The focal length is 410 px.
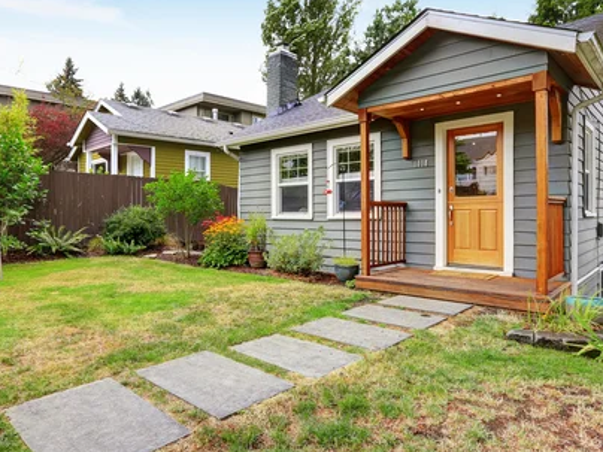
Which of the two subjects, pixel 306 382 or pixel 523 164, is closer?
pixel 306 382

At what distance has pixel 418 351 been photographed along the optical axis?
3.23 meters

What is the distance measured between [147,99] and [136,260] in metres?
40.0

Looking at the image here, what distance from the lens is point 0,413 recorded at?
201 cm

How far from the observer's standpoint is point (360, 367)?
2854 millimetres

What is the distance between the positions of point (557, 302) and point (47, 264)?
7.94 metres

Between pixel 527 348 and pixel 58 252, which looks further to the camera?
pixel 58 252

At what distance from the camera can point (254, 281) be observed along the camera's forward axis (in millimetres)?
6226

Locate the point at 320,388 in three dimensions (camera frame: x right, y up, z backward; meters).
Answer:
(0.10, -0.97, -2.50)

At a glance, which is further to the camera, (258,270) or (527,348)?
(258,270)

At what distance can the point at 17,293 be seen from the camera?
4.84m

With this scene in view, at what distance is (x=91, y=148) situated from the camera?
13.5 m

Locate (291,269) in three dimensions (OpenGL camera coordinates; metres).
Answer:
(-0.19, -0.72, -6.93)

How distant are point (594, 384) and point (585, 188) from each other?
178 inches

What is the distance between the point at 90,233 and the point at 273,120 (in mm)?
5366

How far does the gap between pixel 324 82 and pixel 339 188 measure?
13559 mm

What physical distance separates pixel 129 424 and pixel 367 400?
1276 mm

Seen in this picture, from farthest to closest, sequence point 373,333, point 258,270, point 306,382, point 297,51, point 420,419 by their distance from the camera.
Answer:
point 297,51, point 258,270, point 373,333, point 306,382, point 420,419

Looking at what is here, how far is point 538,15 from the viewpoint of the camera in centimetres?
1640

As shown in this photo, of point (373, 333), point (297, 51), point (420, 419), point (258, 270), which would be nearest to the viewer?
point (420, 419)

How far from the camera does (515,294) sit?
177 inches

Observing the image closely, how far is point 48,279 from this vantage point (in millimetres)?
5835

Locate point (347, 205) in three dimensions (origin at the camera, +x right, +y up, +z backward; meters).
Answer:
(0.76, 0.37, -7.14)
